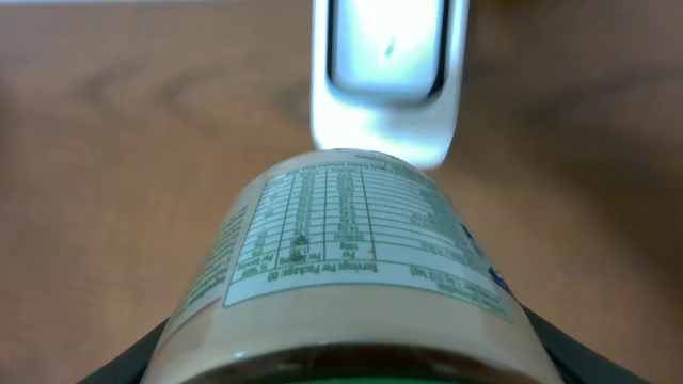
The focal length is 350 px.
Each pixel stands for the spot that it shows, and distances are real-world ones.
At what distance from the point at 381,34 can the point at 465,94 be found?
9.9 cm

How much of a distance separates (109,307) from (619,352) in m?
0.39

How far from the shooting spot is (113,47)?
0.33 metres

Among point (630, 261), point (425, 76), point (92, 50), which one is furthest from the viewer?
point (92, 50)

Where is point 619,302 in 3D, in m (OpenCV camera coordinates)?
(0.188, 0.075, 0.229)

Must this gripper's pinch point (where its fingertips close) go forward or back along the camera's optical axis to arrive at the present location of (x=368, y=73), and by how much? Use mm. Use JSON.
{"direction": "forward", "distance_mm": 111}

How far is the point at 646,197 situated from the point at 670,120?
2.29 inches

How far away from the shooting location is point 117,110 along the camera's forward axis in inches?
12.57

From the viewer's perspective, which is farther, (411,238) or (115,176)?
(115,176)

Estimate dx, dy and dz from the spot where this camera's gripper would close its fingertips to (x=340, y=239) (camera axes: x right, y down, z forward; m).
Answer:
(0.001, -0.026, -0.032)

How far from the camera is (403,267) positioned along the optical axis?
5.8cm

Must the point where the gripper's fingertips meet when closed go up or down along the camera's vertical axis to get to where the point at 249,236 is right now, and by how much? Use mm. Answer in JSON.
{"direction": "up", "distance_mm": 26}

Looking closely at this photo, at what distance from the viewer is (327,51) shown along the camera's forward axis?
0.682 feet

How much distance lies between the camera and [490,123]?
260mm

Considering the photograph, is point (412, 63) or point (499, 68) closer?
point (412, 63)

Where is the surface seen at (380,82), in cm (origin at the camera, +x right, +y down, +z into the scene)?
(2.5, -6.4, 20.6)

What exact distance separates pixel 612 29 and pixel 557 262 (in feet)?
0.58

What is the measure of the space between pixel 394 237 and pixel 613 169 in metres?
0.26

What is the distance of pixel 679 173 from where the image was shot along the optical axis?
0.23 m

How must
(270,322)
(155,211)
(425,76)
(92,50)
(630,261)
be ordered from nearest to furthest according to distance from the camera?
(270,322) → (425,76) → (630,261) → (155,211) → (92,50)

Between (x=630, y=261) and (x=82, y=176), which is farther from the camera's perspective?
(x=82, y=176)

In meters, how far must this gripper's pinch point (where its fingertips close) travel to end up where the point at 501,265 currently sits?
0.19

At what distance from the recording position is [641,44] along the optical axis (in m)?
0.25

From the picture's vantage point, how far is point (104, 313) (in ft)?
0.96

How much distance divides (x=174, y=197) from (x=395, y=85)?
8.22 inches

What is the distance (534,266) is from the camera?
9.50 inches

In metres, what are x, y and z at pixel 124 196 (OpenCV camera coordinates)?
(-0.190, 0.006, 0.305)
